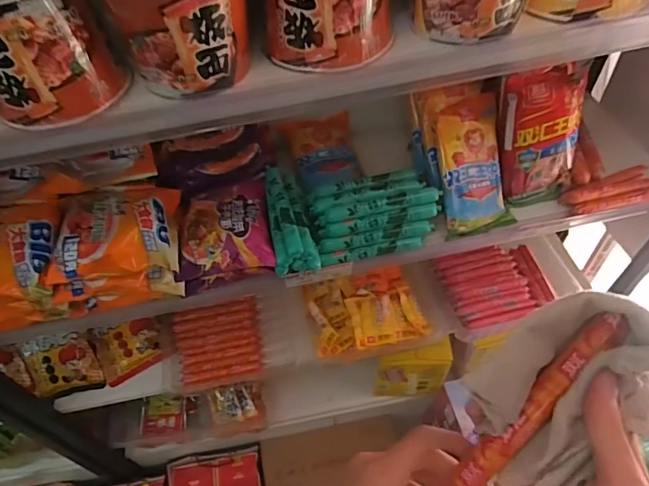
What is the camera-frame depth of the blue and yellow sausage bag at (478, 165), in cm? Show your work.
Edges: (462, 99), (482, 231)
Real span parallel to the image plane ≈ 20.4 cm
Apparent span = sqrt((482 - 462)^2 + (231 - 99)^2) = 134 px
Focal length ≈ 470 px
Distance = focal length * real span / apparent span = 470 * 20.4 / 134 = 71.6 cm
